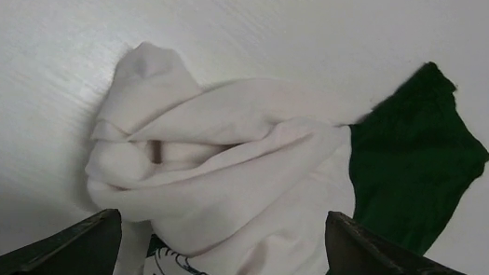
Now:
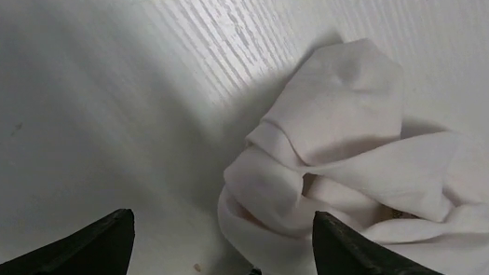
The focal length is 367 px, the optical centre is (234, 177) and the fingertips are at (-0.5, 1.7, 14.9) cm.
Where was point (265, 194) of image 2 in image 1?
[114, 166]
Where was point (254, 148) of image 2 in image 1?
[98, 142]
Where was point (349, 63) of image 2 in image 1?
[138, 62]
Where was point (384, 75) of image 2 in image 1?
[164, 58]
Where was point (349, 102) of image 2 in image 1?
[146, 85]
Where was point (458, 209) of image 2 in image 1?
[276, 126]
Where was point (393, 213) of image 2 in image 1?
[226, 148]
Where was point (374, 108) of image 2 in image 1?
[168, 82]
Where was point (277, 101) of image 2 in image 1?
[103, 106]
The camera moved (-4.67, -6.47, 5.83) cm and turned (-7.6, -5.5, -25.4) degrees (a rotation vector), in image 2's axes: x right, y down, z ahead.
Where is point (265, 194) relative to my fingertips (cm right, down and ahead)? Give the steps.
Same point in image 1: (114, 166)
Lens distortion: small
Corrected for the turn = (114, 166) rotated by (7.6, 5.5, 25.4) degrees = (175, 76)
Shift in y = 76 - 194 = -118 px
Pixels from centre = 76 - 177 = -101 px
Depth = (focal length × move down - pixels from centre × move ahead) / shift = (367 × (-6.47) - (-101) × 5.83) / (-118) = (-2374.49 - (-588.83)) / (-118) = -1785.66 / (-118) = 15.1 cm
Right of the camera = (x - centre x) × depth / focal length = (265 - 234) × 15.1 / 367 = 1.3 cm
Down from the camera = (y - centre y) × depth / focal length = (194 - 177) × 15.1 / 367 = 0.7 cm
From the fingertips = (right, down, depth) - fingertips = (1.3, 0.7, 15.1) - (-0.5, 1.7, 14.9) = (1.8, -1.0, 0.2) cm
Between the fingers? maybe
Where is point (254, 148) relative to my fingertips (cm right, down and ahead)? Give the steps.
Same point in image 1: (98, 142)
Lens distortion: small
Corrected for the turn = (98, 142) rotated by (7.6, 5.5, 25.4) degrees = (171, 47)
Shift in y = 47 - 148 = -101 px
Pixels from centre = 47 - 177 = -130 px
Depth = (focal length × move down - pixels from centre × move ahead) / shift = (367 × (-6.47) - (-130) × 5.83) / (-101) = (-2374.49 - (-757.9)) / (-101) = -1616.59 / (-101) = 16.0 cm
Right of the camera = (x - centre x) × depth / focal length = (254 - 234) × 16.0 / 367 = 0.9 cm
Down from the camera = (y - centre y) × depth / focal length = (148 - 177) × 16.0 / 367 = -1.3 cm
From the fingertips = (right, down, depth) - fingertips = (0.9, -1.3, 16.0) - (-0.5, 1.7, 14.9) = (1.4, -3.0, 1.1) cm
Between the fingers? no
